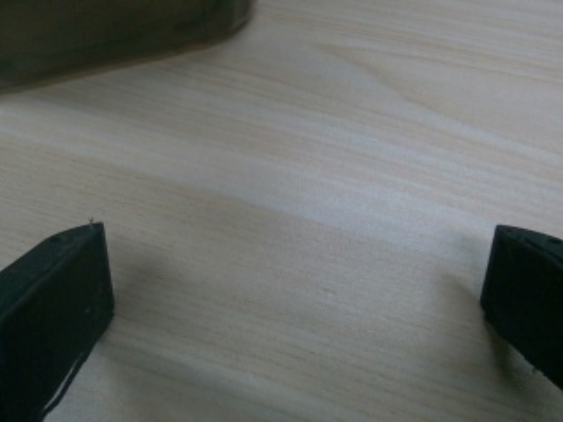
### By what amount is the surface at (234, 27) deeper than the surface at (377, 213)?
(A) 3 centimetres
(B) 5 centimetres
(A)

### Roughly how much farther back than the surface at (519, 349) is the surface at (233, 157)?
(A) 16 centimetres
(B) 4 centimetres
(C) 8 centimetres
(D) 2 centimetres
(B)

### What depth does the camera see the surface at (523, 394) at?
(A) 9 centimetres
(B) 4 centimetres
(A)

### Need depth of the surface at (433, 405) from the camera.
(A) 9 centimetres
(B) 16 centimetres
(A)

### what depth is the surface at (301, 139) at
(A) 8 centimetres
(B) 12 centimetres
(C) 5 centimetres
(B)

